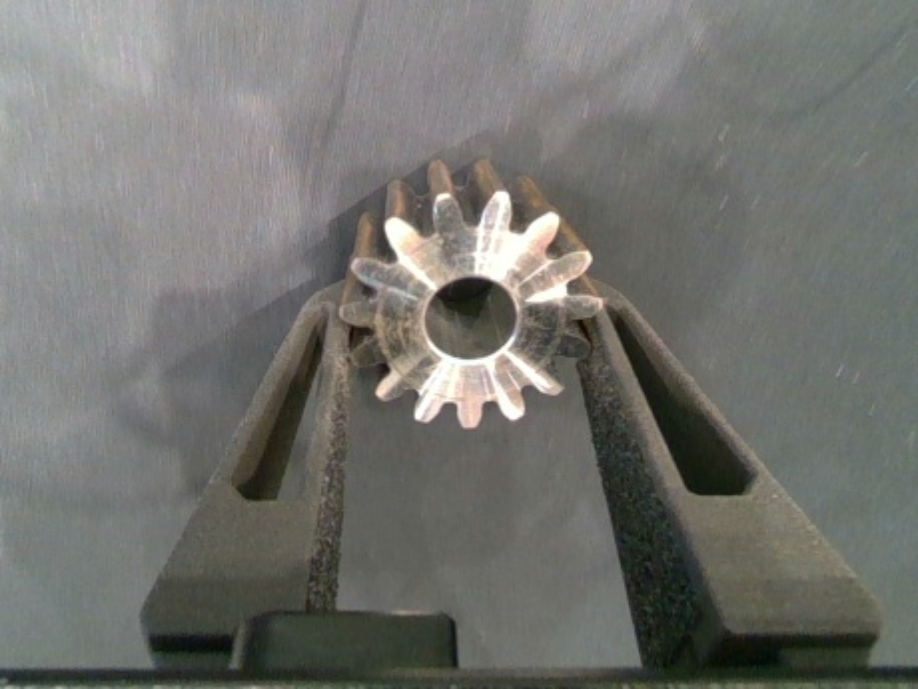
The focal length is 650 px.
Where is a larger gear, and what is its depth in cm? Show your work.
Pixel: (485, 256)
Edges: (382, 351), (587, 254)
Apparent size = sqrt((587 - 382)^2 + (351 - 254)^2) = 227 px
Actual size ≈ 3.7 cm
Distance from the camera = focal length * actual size / apparent size = 650 * 3.7 / 227 = 10.6 cm
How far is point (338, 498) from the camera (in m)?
0.091
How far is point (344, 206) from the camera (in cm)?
12.1
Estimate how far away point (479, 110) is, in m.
0.113
